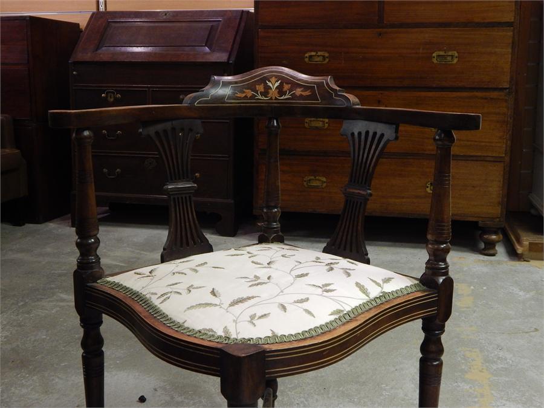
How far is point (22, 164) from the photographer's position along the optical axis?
3320 millimetres

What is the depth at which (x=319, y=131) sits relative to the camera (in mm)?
2969

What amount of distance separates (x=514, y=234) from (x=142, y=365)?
1992mm

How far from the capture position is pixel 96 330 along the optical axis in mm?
1259

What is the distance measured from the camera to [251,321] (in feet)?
3.26

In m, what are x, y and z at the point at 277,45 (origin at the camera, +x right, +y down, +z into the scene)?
(0.02, -0.75, 2.93)

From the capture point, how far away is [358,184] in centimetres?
141

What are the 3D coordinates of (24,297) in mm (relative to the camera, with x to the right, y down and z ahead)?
(-917, 347, 2305)

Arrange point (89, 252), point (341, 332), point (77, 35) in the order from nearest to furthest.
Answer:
point (341, 332) → point (89, 252) → point (77, 35)

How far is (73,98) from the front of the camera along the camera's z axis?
3.25m

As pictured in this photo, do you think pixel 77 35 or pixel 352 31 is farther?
pixel 77 35

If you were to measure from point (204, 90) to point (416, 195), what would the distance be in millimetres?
1699

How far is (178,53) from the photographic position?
3119 millimetres

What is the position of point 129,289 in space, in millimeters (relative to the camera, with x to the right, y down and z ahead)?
(-268, 160, 1167)

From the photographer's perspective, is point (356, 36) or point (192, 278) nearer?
point (192, 278)

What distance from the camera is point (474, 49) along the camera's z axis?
9.11 ft

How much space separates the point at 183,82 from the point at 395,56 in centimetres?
105

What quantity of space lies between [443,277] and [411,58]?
6.02 ft

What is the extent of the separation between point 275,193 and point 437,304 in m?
0.53

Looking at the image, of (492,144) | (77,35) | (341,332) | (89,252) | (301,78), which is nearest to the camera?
(341,332)

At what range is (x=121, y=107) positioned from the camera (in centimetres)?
126

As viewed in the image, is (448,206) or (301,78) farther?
(301,78)

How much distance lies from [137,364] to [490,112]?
192 centimetres
